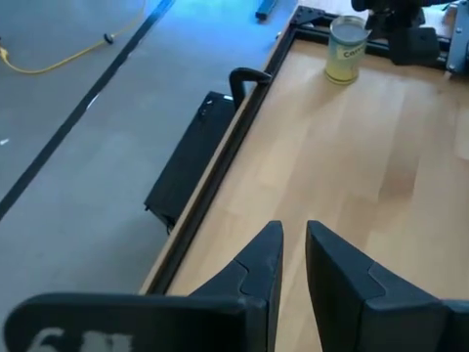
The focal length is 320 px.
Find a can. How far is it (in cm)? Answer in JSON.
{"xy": [349, 32], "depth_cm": 53.0}
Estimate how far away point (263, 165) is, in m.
0.529
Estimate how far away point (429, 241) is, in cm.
45.5
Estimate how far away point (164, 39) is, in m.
1.964
